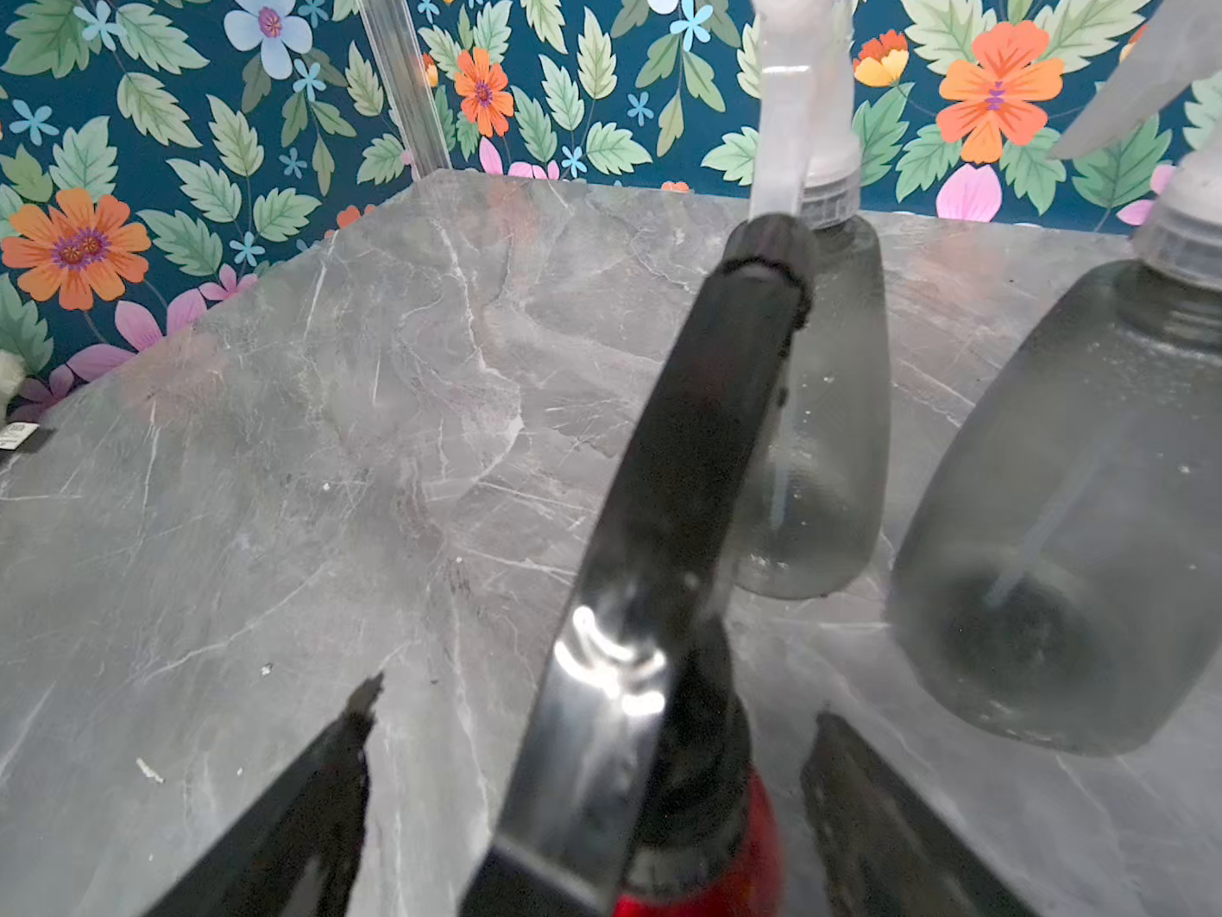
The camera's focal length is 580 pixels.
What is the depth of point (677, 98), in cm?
52.7
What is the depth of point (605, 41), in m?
0.535
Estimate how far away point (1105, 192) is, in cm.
39.7
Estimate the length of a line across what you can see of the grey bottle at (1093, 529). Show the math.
Physical span ≈ 14.0 cm
Edge pixels: (995, 731), (1211, 289)
Apparent span = √((1211 − 995)² + (731 − 289)²) = 492 px
